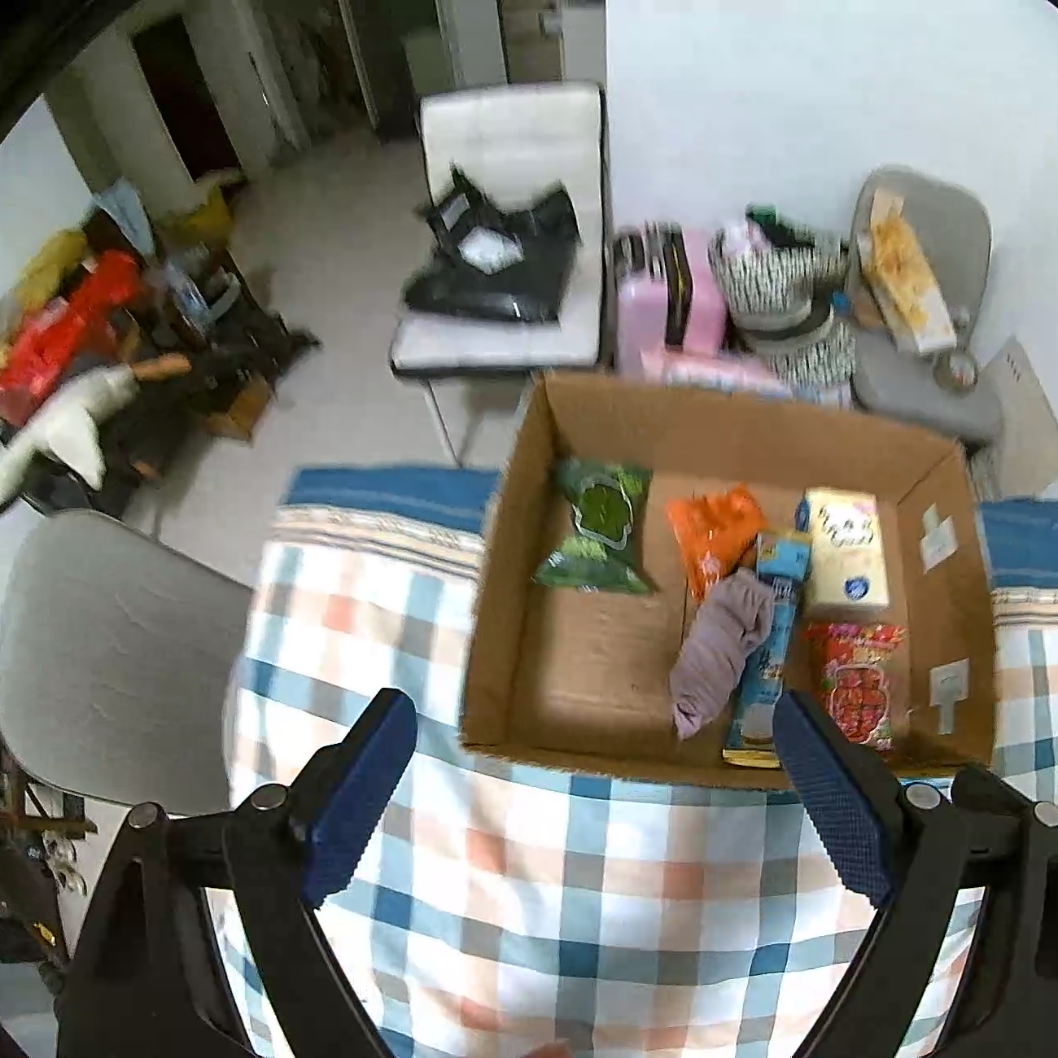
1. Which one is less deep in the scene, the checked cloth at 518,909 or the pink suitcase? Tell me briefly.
Closer: the checked cloth
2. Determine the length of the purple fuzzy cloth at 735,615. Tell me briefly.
My estimate is 4.3 in.
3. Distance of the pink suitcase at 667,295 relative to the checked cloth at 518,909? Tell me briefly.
About 39.3 in, straight-line.
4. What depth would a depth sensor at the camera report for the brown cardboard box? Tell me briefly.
14.4 in or so.
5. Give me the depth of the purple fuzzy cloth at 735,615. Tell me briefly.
That's 12.9 in.
